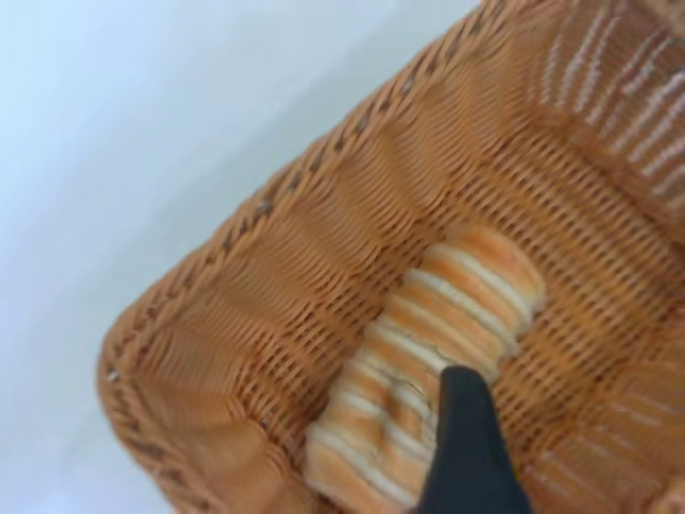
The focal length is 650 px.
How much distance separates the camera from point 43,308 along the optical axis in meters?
0.368

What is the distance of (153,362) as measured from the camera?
11.13 inches

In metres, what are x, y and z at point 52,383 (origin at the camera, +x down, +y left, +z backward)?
(0.064, 0.161, -0.359)

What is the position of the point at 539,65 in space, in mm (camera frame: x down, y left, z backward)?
(-101, -96, -334)

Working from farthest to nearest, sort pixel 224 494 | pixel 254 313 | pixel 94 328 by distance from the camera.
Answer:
pixel 94 328, pixel 254 313, pixel 224 494

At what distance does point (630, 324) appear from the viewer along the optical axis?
0.347 metres

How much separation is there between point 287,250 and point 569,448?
0.166 m

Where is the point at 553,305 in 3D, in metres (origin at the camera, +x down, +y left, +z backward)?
(0.022, -0.109, -0.353)

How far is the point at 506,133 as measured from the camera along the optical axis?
1.190 ft

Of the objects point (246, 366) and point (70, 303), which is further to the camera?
point (70, 303)

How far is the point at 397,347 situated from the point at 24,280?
8.56 inches

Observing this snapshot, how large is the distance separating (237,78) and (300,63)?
3.9 cm

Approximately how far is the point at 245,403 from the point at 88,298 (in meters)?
0.112

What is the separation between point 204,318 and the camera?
310mm

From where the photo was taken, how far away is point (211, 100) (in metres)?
0.393

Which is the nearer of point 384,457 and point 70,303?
point 384,457

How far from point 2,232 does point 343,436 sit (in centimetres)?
34.3

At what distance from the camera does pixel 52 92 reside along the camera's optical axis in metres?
0.396

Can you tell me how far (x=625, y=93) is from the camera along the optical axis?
12.80 inches

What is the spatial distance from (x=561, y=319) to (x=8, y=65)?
0.356 m

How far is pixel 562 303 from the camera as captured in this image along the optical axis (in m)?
0.354

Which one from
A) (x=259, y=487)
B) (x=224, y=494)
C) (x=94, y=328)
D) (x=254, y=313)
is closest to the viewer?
(x=224, y=494)

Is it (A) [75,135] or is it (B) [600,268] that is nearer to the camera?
(B) [600,268]
